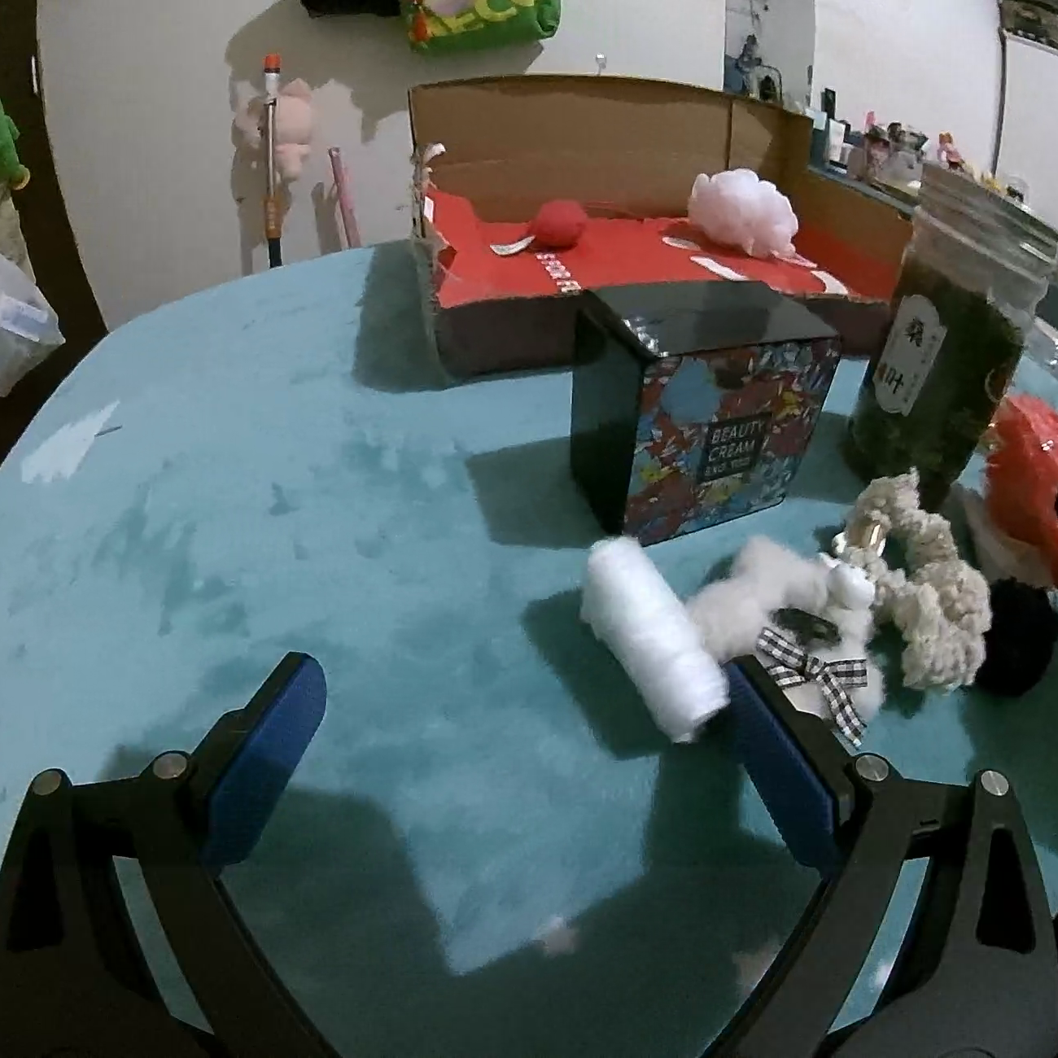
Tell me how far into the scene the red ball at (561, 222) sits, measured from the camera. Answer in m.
Around 0.31m.
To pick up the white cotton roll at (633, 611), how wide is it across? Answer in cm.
Somewhere near 2cm.
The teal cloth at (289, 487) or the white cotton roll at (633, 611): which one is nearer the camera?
the white cotton roll
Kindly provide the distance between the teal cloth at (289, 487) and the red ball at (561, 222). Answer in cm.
Around 27cm.
